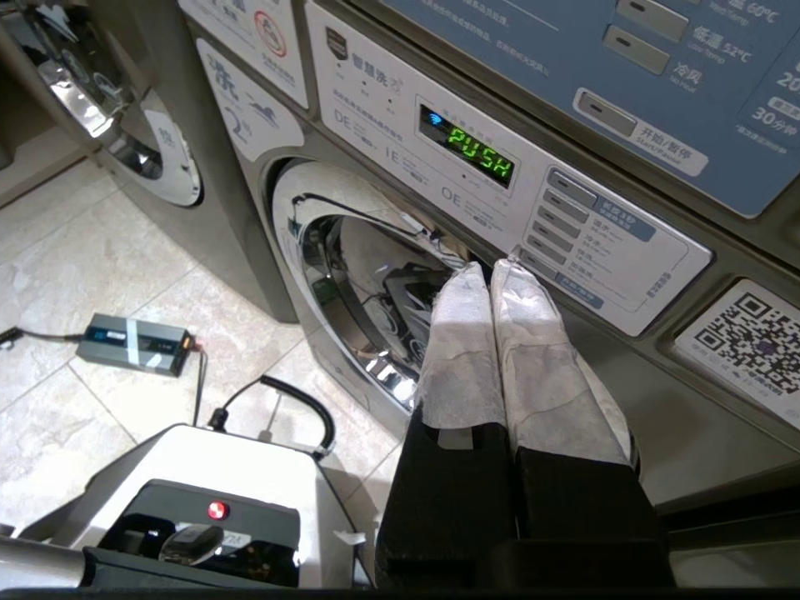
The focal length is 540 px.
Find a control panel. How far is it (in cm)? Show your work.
Location: (492, 166)
Edge pixels: (316, 72), (675, 296)
Span in the image = sqrt((675 - 316)**2 + (296 - 72)**2) = 423 px
Physical span ~ 27.7 cm
Depth = focal length * physical span / span in the image = 540 * 27.7 / 423 = 35.4 cm
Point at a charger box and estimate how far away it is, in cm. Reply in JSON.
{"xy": [133, 343], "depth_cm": 116.9}
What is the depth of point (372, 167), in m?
0.41
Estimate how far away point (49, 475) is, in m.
1.09
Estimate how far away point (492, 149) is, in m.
0.32
